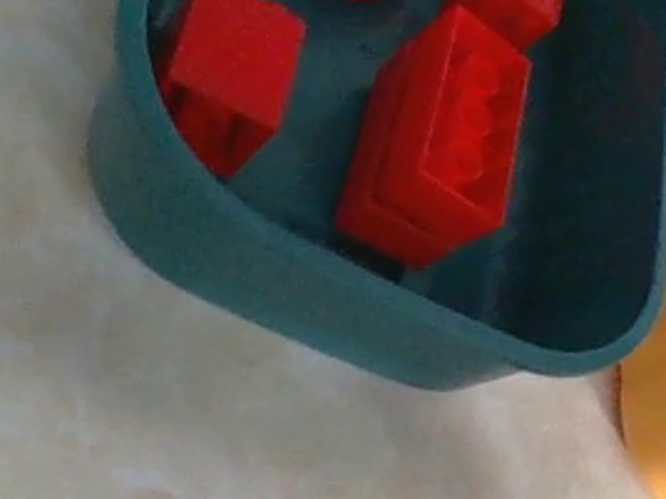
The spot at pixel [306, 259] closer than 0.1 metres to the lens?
no
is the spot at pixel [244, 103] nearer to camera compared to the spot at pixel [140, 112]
no
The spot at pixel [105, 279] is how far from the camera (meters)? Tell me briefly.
0.262 metres, roughly.
